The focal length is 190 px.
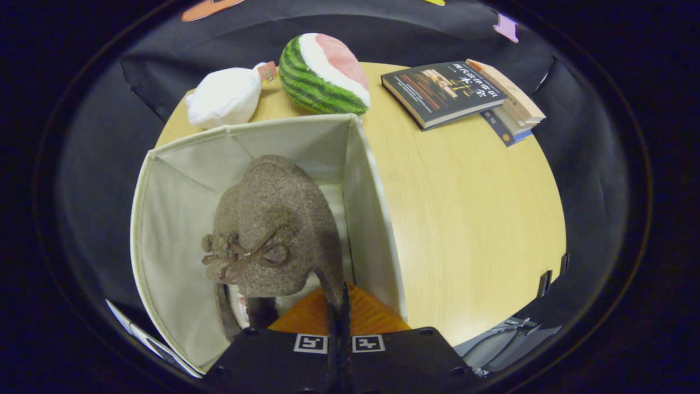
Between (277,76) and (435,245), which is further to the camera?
(277,76)

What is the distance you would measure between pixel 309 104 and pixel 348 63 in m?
0.11

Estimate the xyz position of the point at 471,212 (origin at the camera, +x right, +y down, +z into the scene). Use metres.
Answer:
(0.215, 0.030, 0.287)

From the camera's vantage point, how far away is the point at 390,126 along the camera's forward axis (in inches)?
13.19

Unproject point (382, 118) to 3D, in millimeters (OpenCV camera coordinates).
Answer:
(64, -176, 340)

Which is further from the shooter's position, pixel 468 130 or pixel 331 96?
pixel 468 130

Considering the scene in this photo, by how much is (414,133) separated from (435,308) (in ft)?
1.16

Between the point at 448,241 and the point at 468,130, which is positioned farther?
the point at 468,130

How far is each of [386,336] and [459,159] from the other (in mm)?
365

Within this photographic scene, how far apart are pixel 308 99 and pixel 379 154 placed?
0.504ft

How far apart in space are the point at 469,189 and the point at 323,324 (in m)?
0.34

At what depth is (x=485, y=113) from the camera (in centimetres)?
36.8

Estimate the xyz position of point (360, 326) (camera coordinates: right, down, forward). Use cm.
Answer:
(0.6, 8.0, 8.0)

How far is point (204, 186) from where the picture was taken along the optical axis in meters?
0.20

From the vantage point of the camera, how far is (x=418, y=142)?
0.33 metres

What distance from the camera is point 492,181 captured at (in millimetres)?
319

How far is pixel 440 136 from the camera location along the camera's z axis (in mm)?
341

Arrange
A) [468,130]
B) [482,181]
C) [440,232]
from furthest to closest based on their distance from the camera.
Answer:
[468,130] > [482,181] > [440,232]

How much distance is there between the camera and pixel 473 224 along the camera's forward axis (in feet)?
0.92

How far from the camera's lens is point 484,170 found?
1.071ft

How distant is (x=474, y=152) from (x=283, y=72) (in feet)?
1.37

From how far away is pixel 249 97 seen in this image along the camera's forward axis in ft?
0.83

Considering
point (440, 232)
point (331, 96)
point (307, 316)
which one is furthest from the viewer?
point (440, 232)
